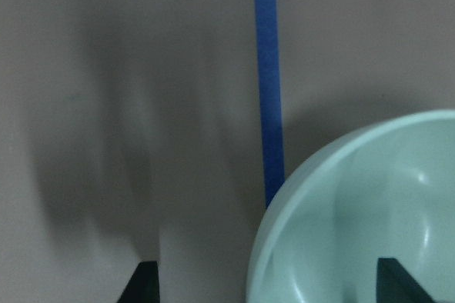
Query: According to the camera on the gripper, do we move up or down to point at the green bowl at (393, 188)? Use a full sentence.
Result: Pointing the TCP at the green bowl means moving it in the image up.
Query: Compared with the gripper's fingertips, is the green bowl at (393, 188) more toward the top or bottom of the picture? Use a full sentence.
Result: The green bowl at (393, 188) is nearer the top of the picture than the gripper's fingertips.
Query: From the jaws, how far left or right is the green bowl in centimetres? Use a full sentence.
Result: In the left-right direction, the green bowl is displaced from the claw by 5.9cm to the right.
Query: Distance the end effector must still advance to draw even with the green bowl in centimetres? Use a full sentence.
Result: Along where the gripper points, the separation between its tips and the green bowl is 0.5cm.
